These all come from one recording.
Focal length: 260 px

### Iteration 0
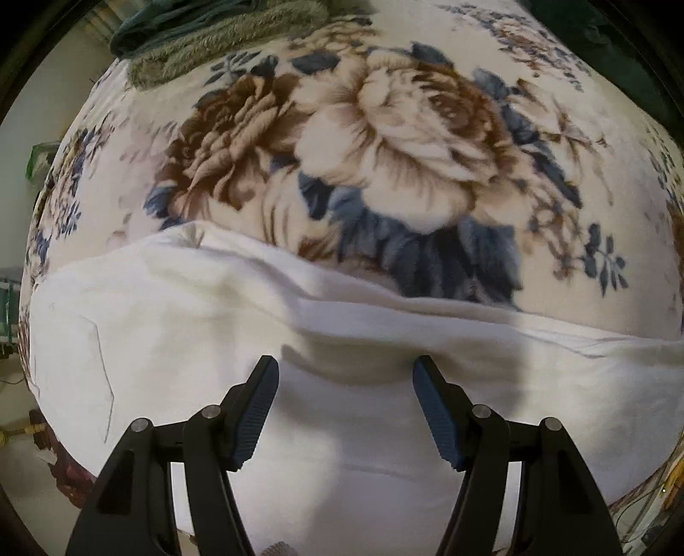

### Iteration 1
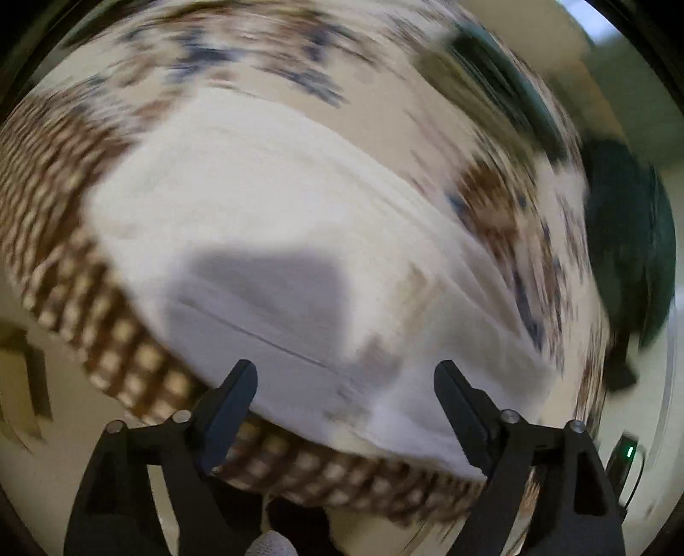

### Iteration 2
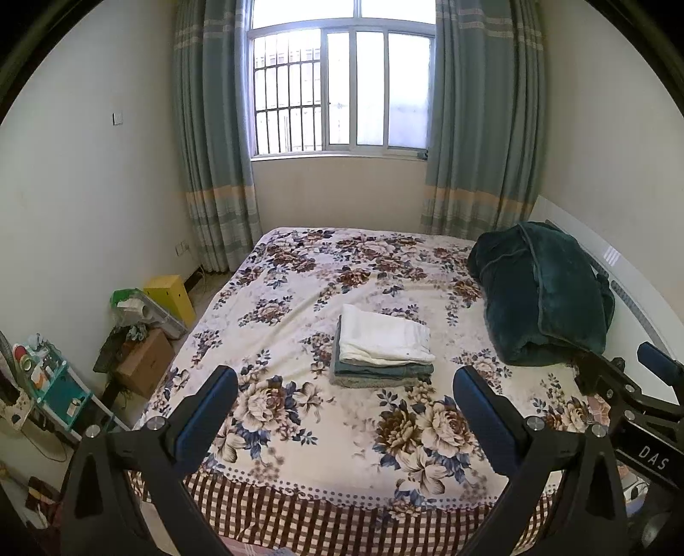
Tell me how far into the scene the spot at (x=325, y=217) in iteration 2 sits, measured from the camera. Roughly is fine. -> 1946 millimetres
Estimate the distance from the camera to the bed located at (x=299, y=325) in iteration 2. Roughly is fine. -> 971 millimetres
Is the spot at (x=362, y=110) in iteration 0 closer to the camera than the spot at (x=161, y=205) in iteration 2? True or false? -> true
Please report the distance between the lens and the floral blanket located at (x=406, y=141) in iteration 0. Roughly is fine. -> 158 millimetres
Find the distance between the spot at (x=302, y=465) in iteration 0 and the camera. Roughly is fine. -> 138 millimetres
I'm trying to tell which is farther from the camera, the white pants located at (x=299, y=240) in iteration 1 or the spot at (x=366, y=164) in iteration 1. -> the spot at (x=366, y=164) in iteration 1
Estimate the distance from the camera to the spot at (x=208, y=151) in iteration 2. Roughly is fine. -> 1599 millimetres
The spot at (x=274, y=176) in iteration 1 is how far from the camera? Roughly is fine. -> 189 millimetres
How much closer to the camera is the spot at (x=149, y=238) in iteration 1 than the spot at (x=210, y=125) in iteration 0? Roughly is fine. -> 31 millimetres
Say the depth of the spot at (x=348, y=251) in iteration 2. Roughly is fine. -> 1440 millimetres
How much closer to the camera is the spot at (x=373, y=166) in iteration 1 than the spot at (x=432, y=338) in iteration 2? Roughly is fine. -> 719 millimetres
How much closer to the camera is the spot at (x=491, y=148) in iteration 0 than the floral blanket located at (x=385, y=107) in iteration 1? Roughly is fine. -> 94 millimetres
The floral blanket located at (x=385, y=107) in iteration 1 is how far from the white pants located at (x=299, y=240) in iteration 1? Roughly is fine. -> 198 millimetres
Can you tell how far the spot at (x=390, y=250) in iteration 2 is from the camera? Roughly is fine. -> 1448 millimetres
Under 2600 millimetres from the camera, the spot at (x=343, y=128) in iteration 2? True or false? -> true
